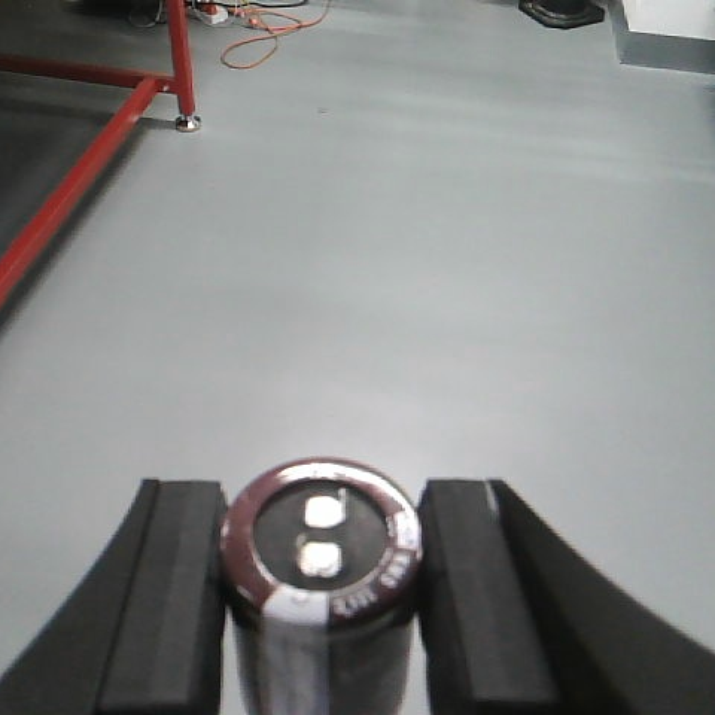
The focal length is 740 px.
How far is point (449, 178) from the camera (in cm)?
197.8
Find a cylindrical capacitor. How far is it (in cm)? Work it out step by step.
Location: (319, 560)
Endpoints: (230, 586), (413, 586)
Span in pixels = 413 − 230 = 183 px
Actual span ≈ 2.8 cm
Depth = focal length × actual span ÷ span in pixels = 740 × 2.8 ÷ 183 = 11.3 cm
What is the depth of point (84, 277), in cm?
170.9
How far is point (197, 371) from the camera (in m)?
1.525
